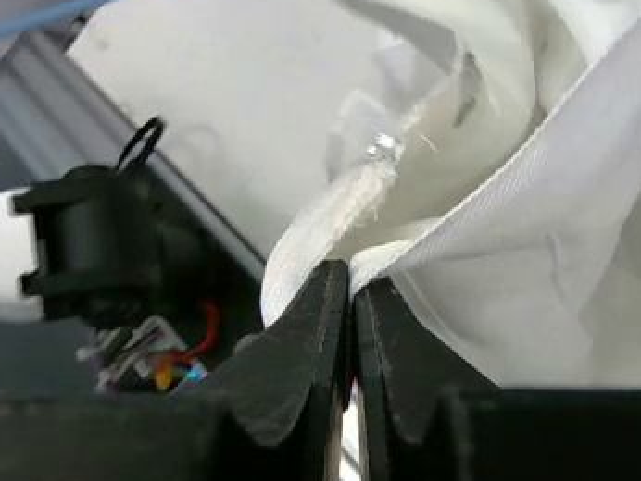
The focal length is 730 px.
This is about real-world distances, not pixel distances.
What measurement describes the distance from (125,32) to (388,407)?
58.5 cm

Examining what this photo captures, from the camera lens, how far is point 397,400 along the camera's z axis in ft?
0.260

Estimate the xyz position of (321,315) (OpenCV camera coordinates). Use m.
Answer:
(0.000, 0.011, 0.111)

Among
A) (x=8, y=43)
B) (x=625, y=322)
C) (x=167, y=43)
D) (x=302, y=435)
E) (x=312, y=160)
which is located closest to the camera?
(x=302, y=435)

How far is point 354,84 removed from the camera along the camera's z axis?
1.640 ft

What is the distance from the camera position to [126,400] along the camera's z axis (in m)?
0.035

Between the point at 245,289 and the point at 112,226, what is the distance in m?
0.126

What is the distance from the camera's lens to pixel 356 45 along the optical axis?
1.650 feet

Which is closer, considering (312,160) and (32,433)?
(32,433)

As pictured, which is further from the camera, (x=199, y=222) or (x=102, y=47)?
(x=102, y=47)

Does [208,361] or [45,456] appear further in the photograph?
[208,361]

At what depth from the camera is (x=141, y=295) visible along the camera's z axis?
16.88 inches

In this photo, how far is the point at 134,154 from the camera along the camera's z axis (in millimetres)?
571

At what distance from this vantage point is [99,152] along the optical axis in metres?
0.597

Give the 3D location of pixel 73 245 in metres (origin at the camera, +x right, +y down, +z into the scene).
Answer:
(-0.134, 0.002, 0.405)

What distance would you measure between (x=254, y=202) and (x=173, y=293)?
0.087 metres

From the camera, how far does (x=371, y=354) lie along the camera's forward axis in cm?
9.8

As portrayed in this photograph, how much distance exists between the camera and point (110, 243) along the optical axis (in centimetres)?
41.1

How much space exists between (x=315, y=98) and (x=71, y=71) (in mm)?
243

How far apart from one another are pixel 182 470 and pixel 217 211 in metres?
0.508

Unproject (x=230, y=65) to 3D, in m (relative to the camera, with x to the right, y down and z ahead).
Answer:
(-0.068, -0.134, 0.550)

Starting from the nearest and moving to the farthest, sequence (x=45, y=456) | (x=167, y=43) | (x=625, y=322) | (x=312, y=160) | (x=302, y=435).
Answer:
1. (x=45, y=456)
2. (x=302, y=435)
3. (x=625, y=322)
4. (x=312, y=160)
5. (x=167, y=43)
